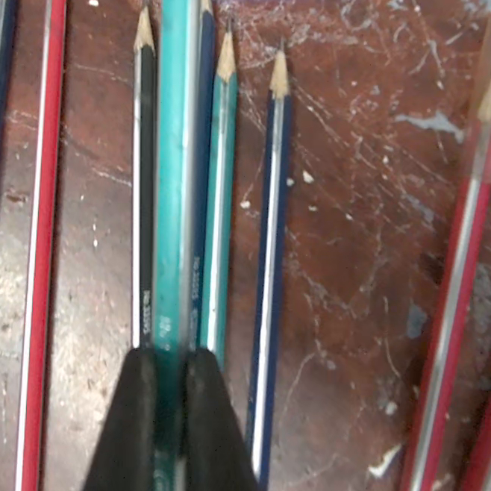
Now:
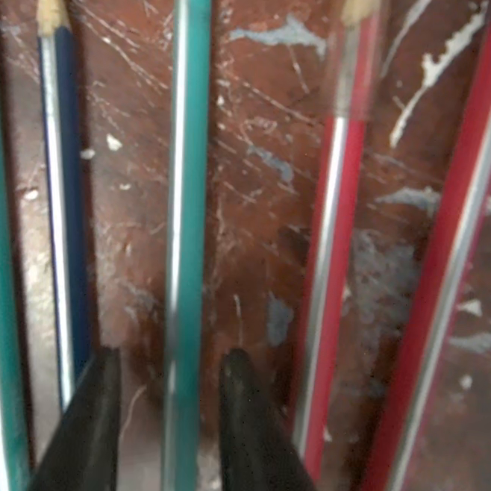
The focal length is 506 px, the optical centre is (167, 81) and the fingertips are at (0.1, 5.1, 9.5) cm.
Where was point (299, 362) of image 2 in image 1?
[431, 355]
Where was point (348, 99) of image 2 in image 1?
[481, 171]
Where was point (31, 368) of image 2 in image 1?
[230, 329]
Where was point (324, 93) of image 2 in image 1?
[461, 165]
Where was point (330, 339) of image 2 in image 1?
[456, 341]
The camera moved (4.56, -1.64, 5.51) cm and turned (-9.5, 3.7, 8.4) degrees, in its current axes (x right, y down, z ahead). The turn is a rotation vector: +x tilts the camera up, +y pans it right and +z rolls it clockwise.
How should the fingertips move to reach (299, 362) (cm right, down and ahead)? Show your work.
In image 1: (431, 355)
Lens distortion: small
Corrected for the turn = (431, 355) rotated by (9.5, -3.7, -8.4) degrees = (403, 214)
Disparity in y = 214 - 362 = -148 px
Pixels from centre = 214 - 81 = 133 px
Depth = (focal length * move down - pixels from centre * move ahead) / disparity = (506 * (-1.64) - 133 * 5.51) / (-148) = (-829.84 - 732.83) / (-148) = -1562.67 / (-148) = 10.6 cm
Right of the camera: about 2.7 cm
Down from the camera: about 5.5 cm
From the fingertips = (right, down, depth) - fingertips = (2.7, 5.5, 10.6) - (0.1, 5.1, 9.5) = (2.6, 0.4, 1.1) cm
Between the fingers? maybe
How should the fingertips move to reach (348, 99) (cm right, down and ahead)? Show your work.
In image 1: (481, 171)
Lens distortion: small
Corrected for the turn = (481, 171) rotated by (9.5, -3.7, -8.4) degrees = (438, 43)
Disparity in x = 438 - 348 = 90 px
Pixels from centre = 438 - 167 = 271 px
Depth = (focal length * move right - pixels from centre * move ahead) / disparity = (506 * 4.56 - 271 * 5.51) / 90 = (2307.36 - 1493.21) / 90 = 814.15 / 90 = 9.0 cm
Right of the camera = (x - centre x) * depth / focal length = (348 - 167) * 9.0 / 506 = 3.2 cm
Down from the camera = (y - centre y) * depth / focal length = (99 - 81) * 9.0 / 506 = 0.3 cm
From the fingertips = (right, down, depth) - fingertips = (3.2, 0.3, 9.0) - (0.1, 5.1, 9.5) = (3.1, -4.8, -0.5) cm
Between the fingers? no
